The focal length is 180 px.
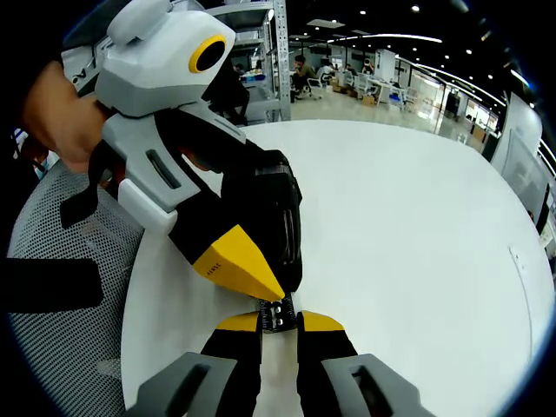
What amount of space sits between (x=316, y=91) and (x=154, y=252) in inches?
169.18

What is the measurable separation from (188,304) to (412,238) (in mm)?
229

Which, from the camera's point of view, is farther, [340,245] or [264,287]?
[340,245]

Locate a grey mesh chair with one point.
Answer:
[61, 252]

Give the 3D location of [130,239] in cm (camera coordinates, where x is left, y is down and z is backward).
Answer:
(20.2, 2.6, -18.6)

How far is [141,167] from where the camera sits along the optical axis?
0.065 m

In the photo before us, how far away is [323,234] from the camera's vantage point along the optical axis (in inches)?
6.77

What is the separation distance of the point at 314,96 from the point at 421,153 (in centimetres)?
364.8

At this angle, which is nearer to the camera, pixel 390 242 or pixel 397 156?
pixel 390 242

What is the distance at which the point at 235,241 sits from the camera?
91mm

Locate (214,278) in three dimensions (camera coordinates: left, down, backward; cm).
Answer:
(3.6, 3.2, -9.2)

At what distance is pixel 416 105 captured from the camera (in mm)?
2881

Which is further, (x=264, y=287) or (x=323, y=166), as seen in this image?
(x=323, y=166)

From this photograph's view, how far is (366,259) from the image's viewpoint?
15.2cm

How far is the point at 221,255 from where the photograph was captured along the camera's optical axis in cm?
8.3

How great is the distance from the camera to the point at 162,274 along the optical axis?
0.473 ft

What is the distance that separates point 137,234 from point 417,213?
37.1cm

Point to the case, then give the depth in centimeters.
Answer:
(274, 217), 10.8 centimeters

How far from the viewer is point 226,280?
92mm
